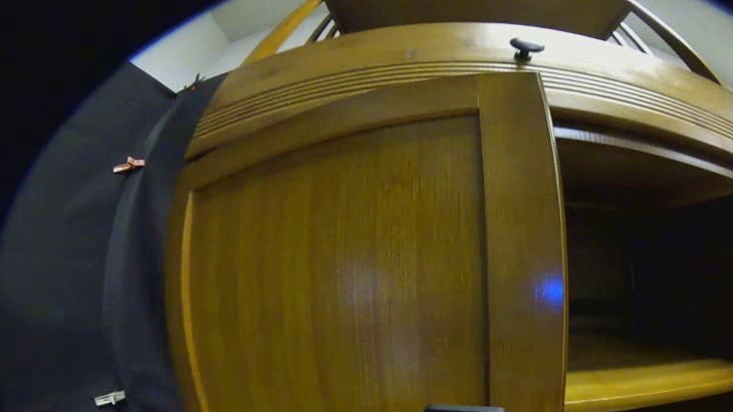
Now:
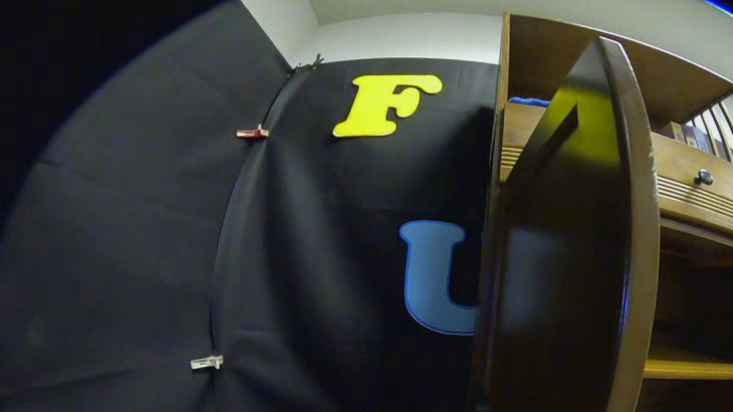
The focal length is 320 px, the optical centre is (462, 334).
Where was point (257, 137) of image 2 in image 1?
[132, 168]
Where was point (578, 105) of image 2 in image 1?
moved
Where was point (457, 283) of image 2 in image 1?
hidden
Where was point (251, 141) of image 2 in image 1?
[127, 173]
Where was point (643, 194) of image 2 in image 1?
moved
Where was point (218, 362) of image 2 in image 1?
[119, 397]
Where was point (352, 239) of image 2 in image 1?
hidden
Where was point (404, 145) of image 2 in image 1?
hidden
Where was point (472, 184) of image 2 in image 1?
hidden
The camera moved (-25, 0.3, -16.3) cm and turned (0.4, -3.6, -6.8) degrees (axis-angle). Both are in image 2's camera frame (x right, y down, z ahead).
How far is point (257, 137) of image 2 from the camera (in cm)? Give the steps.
Same point in image 1: (132, 168)
Lens distortion: too large to triangulate
Estimated depth ≈ 59.8 cm
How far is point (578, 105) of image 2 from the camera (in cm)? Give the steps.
Same point in image 1: it moved, so can't triangulate
Estimated depth ≈ 10.4 cm
